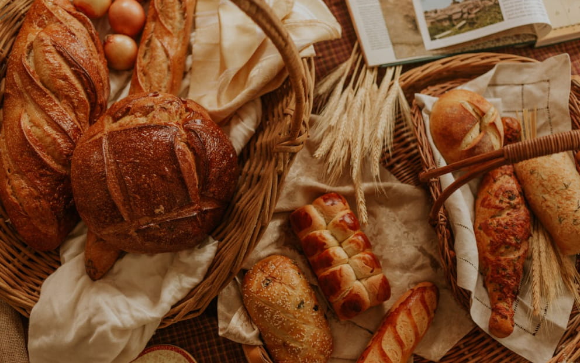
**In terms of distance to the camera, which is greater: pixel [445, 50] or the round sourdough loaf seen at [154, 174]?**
Pixel [445, 50].

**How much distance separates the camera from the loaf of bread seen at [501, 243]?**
About 90.9cm.

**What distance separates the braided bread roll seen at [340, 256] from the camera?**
About 92.6cm.

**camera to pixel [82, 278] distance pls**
About 86.9cm.

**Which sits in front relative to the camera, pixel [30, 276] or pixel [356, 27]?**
Pixel [30, 276].

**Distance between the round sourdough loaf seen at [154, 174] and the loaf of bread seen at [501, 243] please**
About 51.1cm.

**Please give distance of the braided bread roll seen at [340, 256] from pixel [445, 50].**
About 41.6cm.

